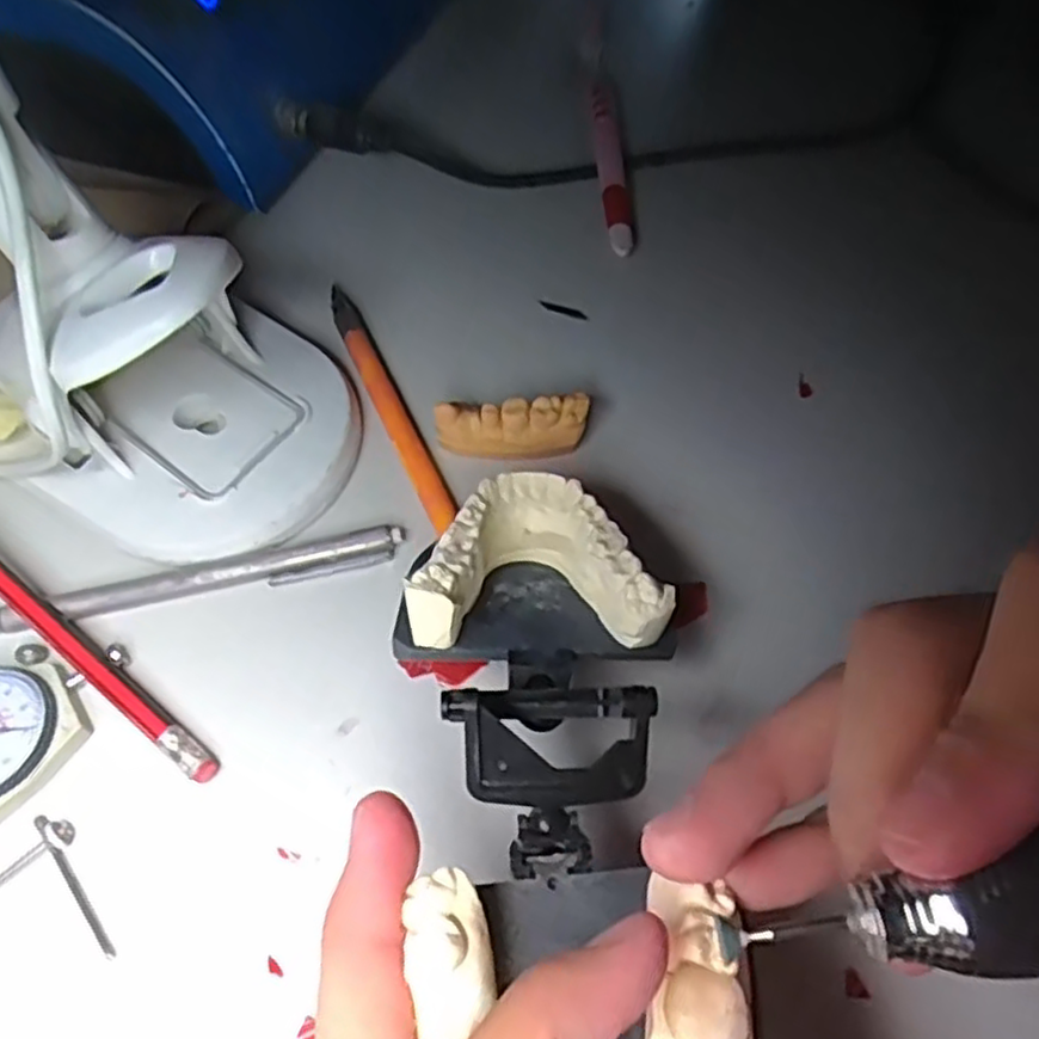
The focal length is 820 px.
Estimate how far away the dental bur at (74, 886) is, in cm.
21.1
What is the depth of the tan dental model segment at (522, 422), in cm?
27.0
